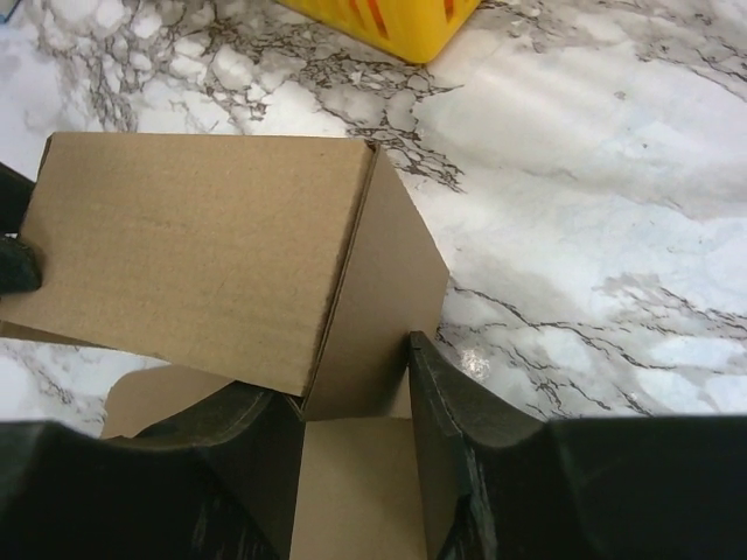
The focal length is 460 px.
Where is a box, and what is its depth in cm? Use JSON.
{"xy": [265, 261], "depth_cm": 10.3}
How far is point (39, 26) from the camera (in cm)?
34.8
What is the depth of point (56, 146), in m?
0.13
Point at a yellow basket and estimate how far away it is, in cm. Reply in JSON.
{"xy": [411, 29], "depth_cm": 20.0}
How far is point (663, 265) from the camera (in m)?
0.18
